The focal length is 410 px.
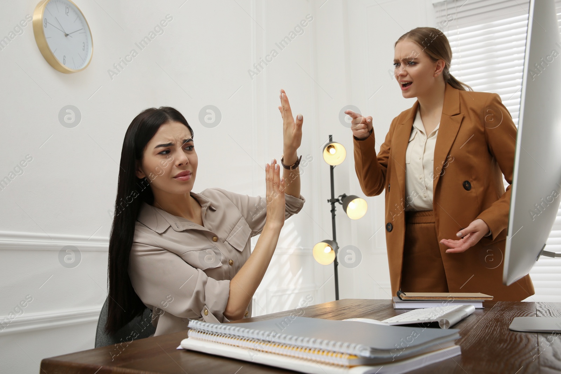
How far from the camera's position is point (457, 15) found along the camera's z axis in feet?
11.7

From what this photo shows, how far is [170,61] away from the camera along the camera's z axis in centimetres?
244

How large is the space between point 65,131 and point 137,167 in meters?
0.73

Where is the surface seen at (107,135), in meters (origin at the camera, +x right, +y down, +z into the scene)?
(-0.85, -0.26, 2.02)

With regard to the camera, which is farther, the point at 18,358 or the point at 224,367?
the point at 18,358

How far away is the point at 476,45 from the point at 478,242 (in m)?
2.57

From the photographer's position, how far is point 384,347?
0.41m

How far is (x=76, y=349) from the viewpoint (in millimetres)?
1745

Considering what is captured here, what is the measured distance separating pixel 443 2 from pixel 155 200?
3.35 metres

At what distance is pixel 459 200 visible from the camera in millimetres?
1599

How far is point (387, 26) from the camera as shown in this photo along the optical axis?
12.6 ft

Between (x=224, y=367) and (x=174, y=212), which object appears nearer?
(x=224, y=367)

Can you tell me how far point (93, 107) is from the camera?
1952 mm

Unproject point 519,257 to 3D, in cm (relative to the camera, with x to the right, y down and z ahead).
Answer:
(31, 9, 53)

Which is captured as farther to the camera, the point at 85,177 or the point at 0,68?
the point at 85,177

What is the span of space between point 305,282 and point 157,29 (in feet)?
7.97

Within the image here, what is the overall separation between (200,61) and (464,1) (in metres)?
2.40

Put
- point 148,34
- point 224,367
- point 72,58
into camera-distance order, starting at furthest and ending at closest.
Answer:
point 148,34 > point 72,58 > point 224,367

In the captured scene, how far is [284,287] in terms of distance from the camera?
338 centimetres

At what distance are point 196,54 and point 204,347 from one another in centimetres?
241

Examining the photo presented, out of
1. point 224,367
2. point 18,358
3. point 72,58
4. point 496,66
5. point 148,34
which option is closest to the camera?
point 224,367

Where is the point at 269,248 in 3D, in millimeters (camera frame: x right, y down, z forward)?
(-33, 177, 1188)

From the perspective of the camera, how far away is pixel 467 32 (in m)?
3.53
